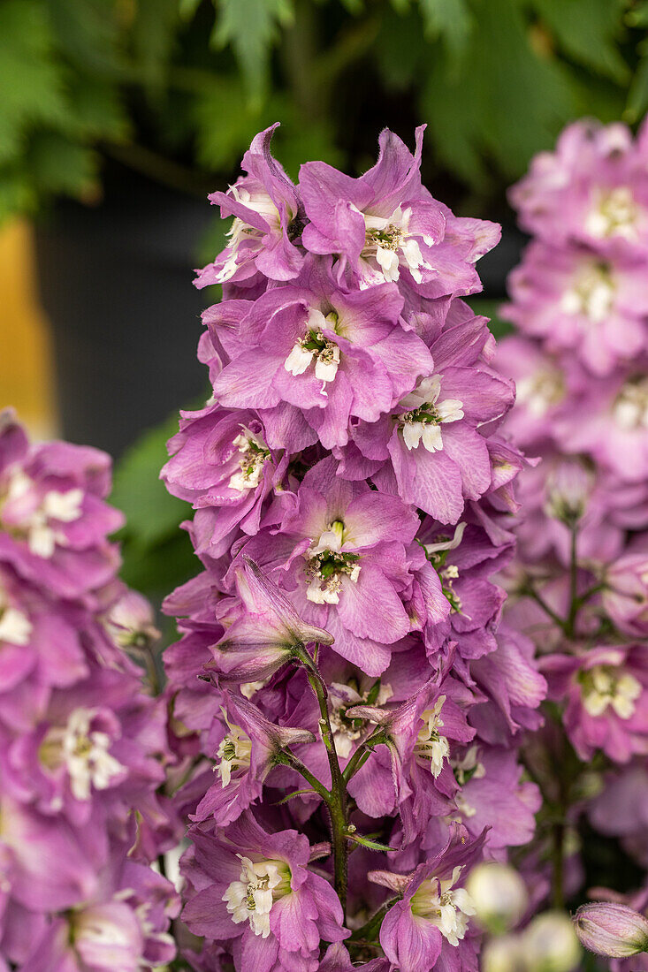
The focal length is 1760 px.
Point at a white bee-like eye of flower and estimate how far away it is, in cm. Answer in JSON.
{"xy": [80, 755], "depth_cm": 46.6}
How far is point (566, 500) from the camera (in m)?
0.69
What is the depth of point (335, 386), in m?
0.53
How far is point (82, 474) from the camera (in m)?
0.47
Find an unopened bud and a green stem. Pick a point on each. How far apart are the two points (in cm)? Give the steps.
Unopened bud: at (497, 896), depth ~ 40.6 cm
Green stem: at (336, 785), depth ~ 52.1 cm
Difference across the image ~ 3.7 cm
Depth difference = 52.1 - 40.6 = 11.5 cm
Distance = sqrt(difference across the image**2 + depth difference**2) = sqrt(3.7**2 + 11.5**2) = 12.1 cm
